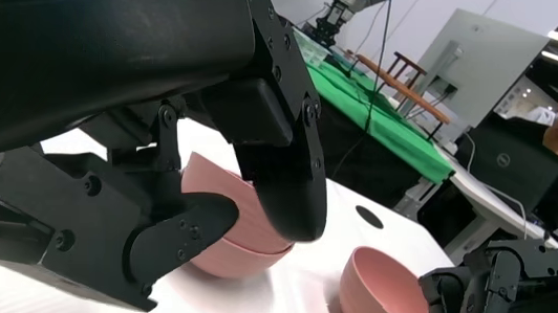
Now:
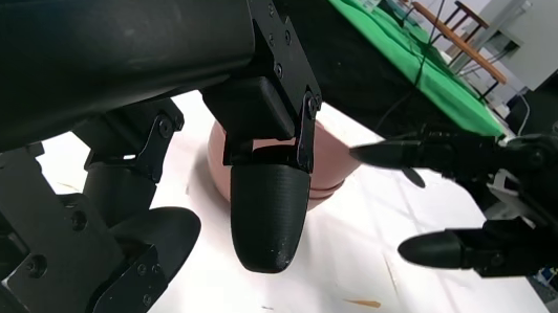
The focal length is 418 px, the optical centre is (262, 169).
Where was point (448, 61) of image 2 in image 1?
[396, 105]
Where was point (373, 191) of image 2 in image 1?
[333, 237]
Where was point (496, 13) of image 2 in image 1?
[433, 60]
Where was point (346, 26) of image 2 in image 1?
hidden
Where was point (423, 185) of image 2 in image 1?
[381, 226]
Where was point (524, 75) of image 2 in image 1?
[465, 115]
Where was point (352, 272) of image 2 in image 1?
out of view
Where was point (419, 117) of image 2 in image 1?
[373, 161]
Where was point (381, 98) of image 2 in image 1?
[335, 146]
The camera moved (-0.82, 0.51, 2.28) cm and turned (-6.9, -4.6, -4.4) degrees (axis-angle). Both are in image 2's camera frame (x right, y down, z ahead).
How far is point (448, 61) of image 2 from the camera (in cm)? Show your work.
Match in image 1: (396, 105)
Lens distortion: small
With the camera's turn undone = (396, 105) rotated by (6.9, 4.6, 4.4) degrees = (445, 62)
Shift in x = 445 - 448 = -3 px, too small to triangulate
Depth ≈ 153.4 cm
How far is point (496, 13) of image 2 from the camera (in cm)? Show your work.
Match in image 1: (433, 60)
Lens distortion: small
With the camera's turn undone = (433, 60) rotated by (6.9, 4.6, 4.4) degrees = (492, 15)
Shift in x = 492 - 496 = -4 px, too small to triangulate
Depth ≈ 183.2 cm
